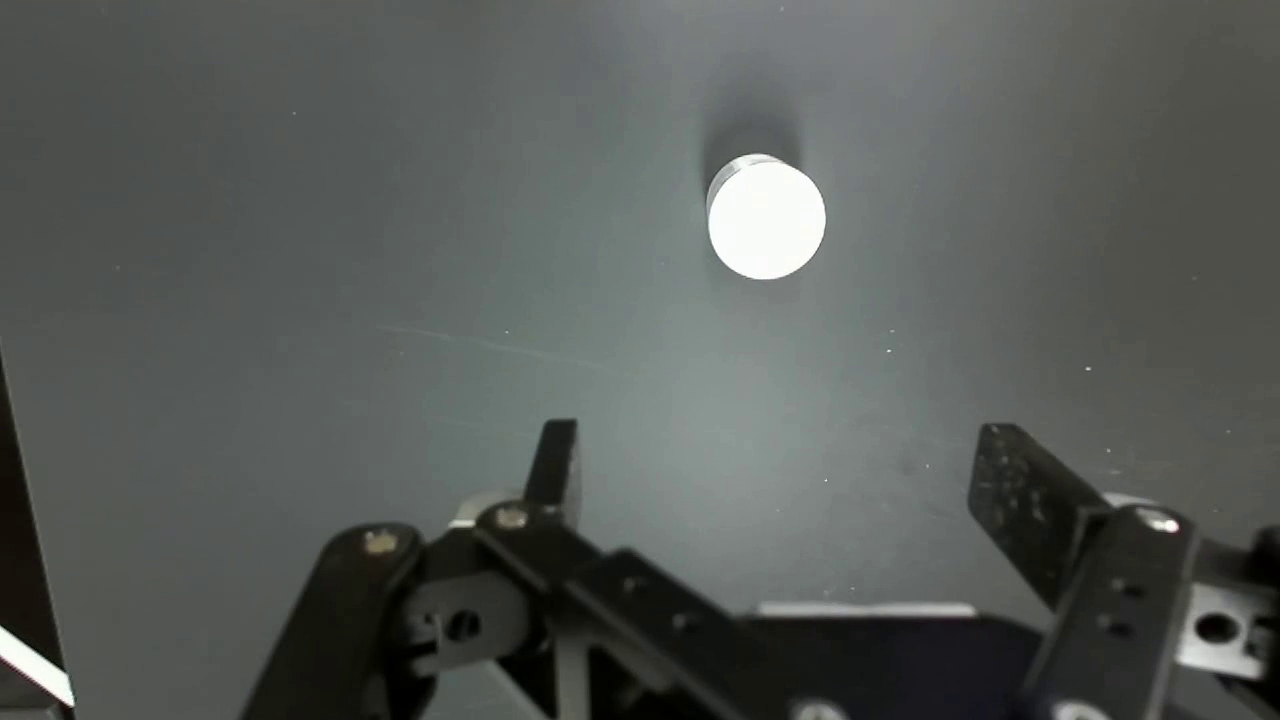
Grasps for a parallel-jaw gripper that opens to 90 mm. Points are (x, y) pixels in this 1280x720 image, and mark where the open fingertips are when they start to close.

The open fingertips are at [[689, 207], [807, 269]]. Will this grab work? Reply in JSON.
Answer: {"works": true}

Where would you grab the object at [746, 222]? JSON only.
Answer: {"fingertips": [[701, 261], [826, 167]]}

